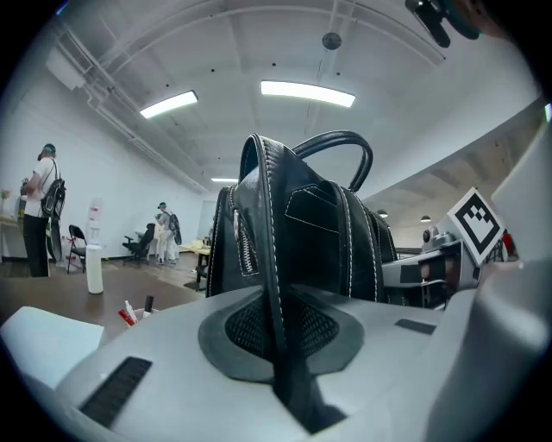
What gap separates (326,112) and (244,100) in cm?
174.3

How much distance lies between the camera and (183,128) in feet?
8.936

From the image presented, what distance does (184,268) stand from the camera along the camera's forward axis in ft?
9.351

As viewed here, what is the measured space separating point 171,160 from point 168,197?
47.25 inches

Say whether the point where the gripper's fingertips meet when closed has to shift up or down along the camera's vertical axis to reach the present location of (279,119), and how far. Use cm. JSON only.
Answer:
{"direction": "up", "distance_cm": 241.8}

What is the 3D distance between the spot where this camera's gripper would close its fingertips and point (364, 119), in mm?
3575

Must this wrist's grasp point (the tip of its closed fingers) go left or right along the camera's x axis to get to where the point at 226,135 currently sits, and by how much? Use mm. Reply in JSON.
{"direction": "left", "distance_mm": 1438}

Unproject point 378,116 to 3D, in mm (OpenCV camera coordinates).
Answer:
(2129, -2202, 1887)

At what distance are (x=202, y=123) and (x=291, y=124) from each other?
2295 mm

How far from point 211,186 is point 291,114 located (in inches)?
169.51

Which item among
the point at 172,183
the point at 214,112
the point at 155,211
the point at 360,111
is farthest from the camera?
the point at 172,183

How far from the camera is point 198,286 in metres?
2.033

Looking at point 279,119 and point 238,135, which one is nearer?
point 279,119

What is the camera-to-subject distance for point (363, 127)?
232.2 cm

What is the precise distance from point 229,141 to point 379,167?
168.82 inches

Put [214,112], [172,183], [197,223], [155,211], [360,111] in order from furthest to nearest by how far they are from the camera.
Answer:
[197,223]
[172,183]
[155,211]
[214,112]
[360,111]

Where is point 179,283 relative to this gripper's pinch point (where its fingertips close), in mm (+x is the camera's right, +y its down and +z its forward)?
(-1916, 1189, 1949)

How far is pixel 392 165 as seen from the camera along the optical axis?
2.485 m

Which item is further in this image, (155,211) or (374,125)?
(155,211)

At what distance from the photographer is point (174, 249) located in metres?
3.453

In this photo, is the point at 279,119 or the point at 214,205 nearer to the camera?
the point at 279,119

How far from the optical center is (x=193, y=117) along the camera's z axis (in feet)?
7.977

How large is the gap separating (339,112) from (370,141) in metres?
1.239

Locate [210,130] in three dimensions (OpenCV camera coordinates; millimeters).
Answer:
(-1823, -2465, 2944)

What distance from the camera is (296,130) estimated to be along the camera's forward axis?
9.554ft

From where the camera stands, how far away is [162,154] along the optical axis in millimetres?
2670

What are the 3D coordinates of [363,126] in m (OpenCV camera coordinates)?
(1.992, -2.171, 2.297)
